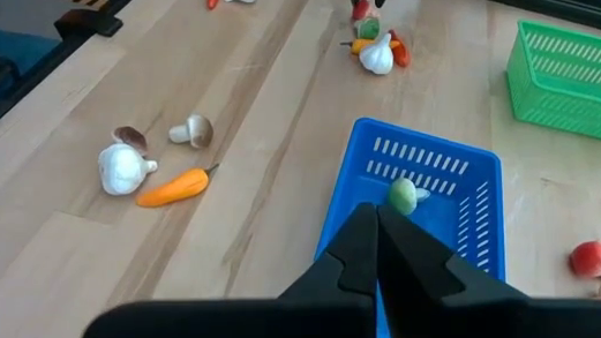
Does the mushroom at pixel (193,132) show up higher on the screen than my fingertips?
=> Yes.
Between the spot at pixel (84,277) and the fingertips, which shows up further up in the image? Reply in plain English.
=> In the image, the fingertips appear further up.
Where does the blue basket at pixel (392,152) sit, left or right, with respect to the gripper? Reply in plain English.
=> Aligning the TCP with the blue basket requires a shift to the right.
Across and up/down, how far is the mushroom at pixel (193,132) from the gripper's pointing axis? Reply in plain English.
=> To center the mushroom at pixel (193,132) on the tool axis, the gripper moves 12.8 cm to the left and 3.1 cm down.
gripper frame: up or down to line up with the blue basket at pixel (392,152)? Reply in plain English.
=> To aim directly at the blue basket at pixel (392,152), the end effector must shift, in its own frame, down.
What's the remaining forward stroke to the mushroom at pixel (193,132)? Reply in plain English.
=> The remaining forward travel before the fingers are even with the mushroom at pixel (193,132) is 19.2 cm.
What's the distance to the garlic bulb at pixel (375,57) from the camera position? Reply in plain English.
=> In camera coordinates, the garlic bulb at pixel (375,57) has a depth of 38.9 cm.
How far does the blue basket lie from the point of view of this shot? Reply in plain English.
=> Relative to the camera, the blue basket sits at a depth of 29.8 cm.
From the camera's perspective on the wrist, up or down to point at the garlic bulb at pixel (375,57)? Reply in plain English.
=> To line up on the garlic bulb at pixel (375,57), the camera view shows the gripper should go up.
